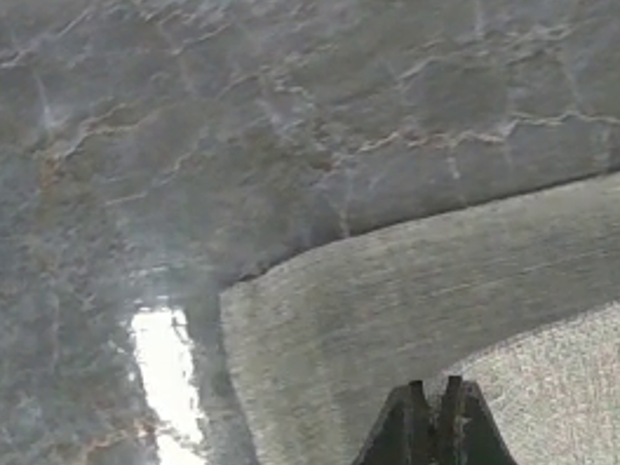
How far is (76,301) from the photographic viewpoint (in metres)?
0.190

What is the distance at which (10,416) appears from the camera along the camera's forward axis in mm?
193

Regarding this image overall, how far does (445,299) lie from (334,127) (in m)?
0.041

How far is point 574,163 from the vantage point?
0.186 meters

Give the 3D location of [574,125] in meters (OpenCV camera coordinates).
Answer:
(0.054, -0.022, 0.185)

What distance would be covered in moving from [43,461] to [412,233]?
88 mm

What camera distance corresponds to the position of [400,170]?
7.35 inches

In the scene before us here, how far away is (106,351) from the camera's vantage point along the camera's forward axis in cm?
19.1

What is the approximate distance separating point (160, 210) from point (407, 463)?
9.7 centimetres

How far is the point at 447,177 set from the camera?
18.7 cm

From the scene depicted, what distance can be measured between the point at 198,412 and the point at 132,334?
2.1 centimetres

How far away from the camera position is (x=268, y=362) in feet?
0.625

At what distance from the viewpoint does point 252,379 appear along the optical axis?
19.1 centimetres

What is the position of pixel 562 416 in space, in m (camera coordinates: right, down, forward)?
(0.054, 0.039, 0.190)

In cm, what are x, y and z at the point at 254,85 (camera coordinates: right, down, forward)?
(-1.0, -2.9, 18.6)

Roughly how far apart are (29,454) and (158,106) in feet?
0.245

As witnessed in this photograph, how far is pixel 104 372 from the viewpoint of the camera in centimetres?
19.1

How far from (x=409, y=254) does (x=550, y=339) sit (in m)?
0.034
